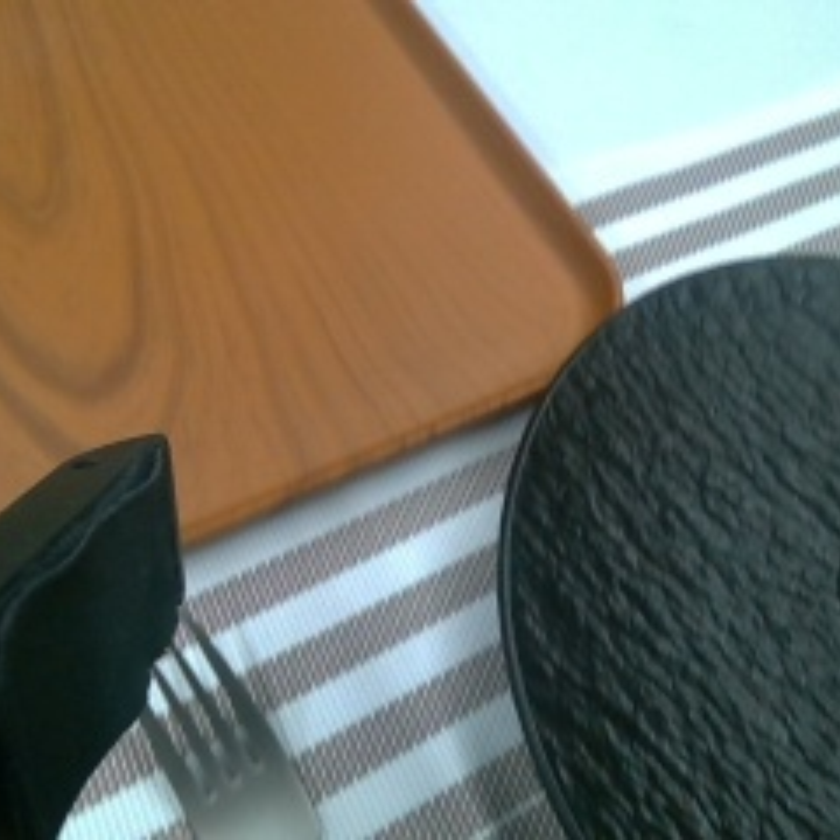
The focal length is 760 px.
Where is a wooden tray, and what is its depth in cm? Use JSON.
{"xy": [89, 222], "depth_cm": 23.6}
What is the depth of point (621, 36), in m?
0.309
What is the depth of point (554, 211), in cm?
24.4
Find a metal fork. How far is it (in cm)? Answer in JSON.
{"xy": [232, 775], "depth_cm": 16.9}
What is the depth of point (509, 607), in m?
0.170
